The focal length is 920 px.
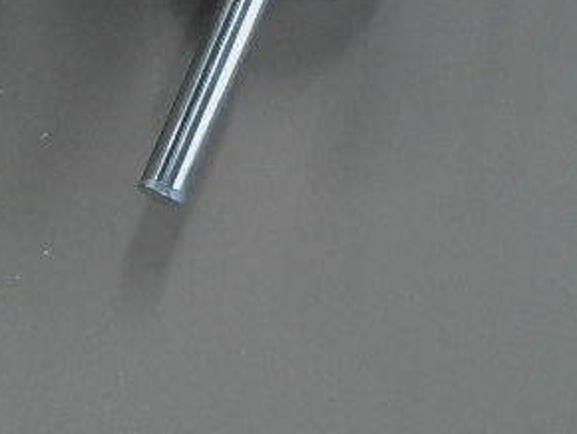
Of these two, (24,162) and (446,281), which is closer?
(24,162)

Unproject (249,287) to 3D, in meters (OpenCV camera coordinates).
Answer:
(-0.017, 0.031, 0.402)

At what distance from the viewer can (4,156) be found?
38.0cm

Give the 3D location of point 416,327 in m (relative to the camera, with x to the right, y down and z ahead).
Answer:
(0.056, 0.049, 0.418)

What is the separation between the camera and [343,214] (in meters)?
0.411

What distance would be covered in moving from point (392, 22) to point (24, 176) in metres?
0.172

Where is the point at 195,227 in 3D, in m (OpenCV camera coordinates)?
(-0.040, 0.005, 0.397)

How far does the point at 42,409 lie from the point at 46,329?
1.37 inches

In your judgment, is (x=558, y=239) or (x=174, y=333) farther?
(x=558, y=239)

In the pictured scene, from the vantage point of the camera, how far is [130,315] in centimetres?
39.1

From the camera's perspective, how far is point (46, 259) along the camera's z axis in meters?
0.384

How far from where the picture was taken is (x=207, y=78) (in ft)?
1.132

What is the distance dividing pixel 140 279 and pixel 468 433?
163 millimetres

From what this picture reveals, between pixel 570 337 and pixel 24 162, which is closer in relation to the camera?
pixel 24 162

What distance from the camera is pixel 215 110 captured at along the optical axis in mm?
348

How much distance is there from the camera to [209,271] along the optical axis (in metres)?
0.399

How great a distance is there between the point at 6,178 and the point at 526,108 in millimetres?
228

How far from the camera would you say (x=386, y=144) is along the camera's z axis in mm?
415

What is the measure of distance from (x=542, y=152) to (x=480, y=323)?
0.080 m

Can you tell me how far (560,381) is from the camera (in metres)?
0.431

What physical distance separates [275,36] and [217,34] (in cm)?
5.9
